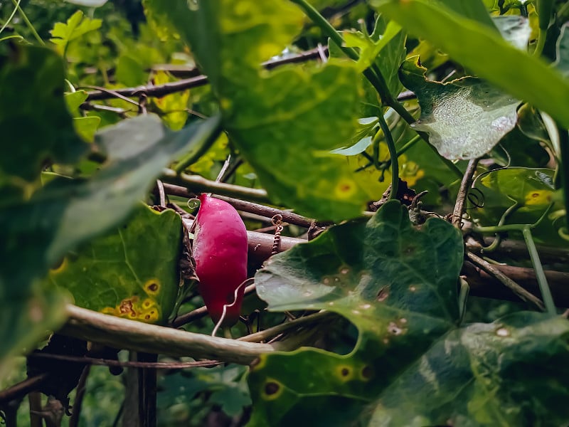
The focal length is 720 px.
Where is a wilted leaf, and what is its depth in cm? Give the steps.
Pixel: (460, 113)
Edges: (402, 80), (504, 134)
Apparent size = sqrt((504 - 402)^2 + (134 - 80)^2) = 115 px
Real size ≈ 4.3 cm
Depth = focal length * real size / apparent size = 720 * 4.3 / 115 = 26.9 cm
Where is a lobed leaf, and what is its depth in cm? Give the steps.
Pixel: (128, 267)
Edges: (72, 294), (181, 238)
Apparent size = sqrt((181 - 72)^2 + (294 - 238)^2) = 123 px
Real size ≈ 4.5 cm
Depth = focal length * real size / apparent size = 720 * 4.5 / 123 = 26.3 cm
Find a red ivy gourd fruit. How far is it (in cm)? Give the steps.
Pixel: (220, 257)
Edges: (215, 199), (225, 324)
Apparent size = sqrt((225 - 215)^2 + (324 - 199)^2) = 125 px
Real size ≈ 4.7 cm
Depth = focal length * real size / apparent size = 720 * 4.7 / 125 = 27.1 cm
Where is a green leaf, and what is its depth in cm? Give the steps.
Pixel: (300, 137)
Edges: (277, 70), (333, 220)
Apparent size = sqrt((333 - 277)^2 + (220 - 70)^2) = 160 px
Real size ≈ 4.6 cm
Depth = focal length * real size / apparent size = 720 * 4.6 / 160 = 20.7 cm
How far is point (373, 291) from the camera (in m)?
0.252
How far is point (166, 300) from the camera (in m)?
0.270
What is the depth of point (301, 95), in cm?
20.3
